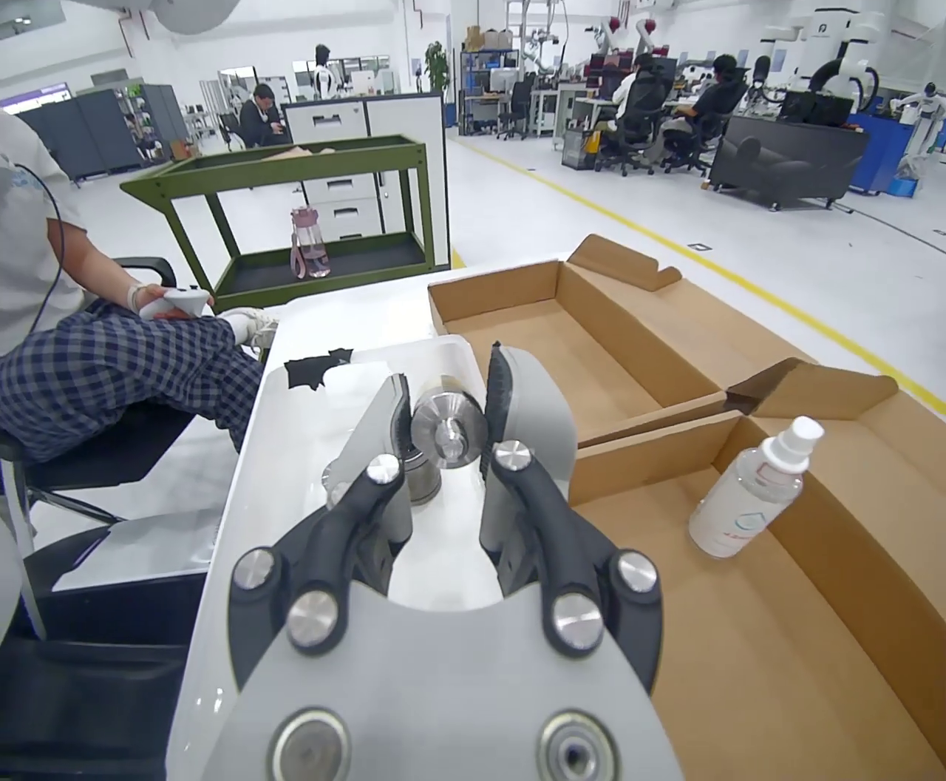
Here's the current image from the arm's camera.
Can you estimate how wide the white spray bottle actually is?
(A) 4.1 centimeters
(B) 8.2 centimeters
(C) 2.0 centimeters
(A) 4.1 centimeters
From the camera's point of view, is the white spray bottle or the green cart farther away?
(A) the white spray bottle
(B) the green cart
(B) the green cart
